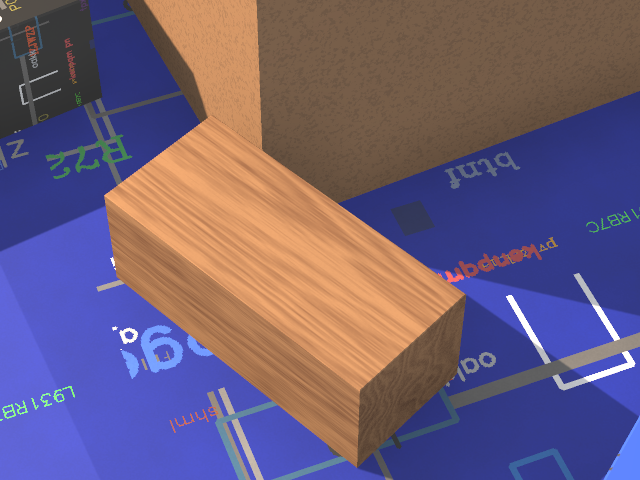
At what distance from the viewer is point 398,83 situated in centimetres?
64.1

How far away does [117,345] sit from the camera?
63.4 cm

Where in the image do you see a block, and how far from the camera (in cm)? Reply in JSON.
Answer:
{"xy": [286, 287], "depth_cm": 58.8}

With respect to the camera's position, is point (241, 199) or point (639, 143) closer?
point (241, 199)

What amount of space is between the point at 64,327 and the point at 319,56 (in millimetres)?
146

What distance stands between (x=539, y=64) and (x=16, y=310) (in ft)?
0.765

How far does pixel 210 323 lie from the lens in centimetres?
61.6

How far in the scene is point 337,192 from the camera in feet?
2.211

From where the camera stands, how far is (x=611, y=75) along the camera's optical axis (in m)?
0.702

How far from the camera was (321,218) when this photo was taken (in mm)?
608

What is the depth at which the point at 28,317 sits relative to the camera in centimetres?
64.2

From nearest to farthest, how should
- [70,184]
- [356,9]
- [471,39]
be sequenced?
[356,9] → [471,39] → [70,184]

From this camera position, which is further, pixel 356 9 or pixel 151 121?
pixel 151 121

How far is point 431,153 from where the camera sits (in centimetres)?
68.4

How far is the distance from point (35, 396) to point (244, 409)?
7.9 centimetres

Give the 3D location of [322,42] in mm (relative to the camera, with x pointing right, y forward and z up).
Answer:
(1, 604, 72)

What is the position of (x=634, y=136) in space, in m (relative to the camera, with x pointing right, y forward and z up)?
(0.135, 0.703, 0.044)

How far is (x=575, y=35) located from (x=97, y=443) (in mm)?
253
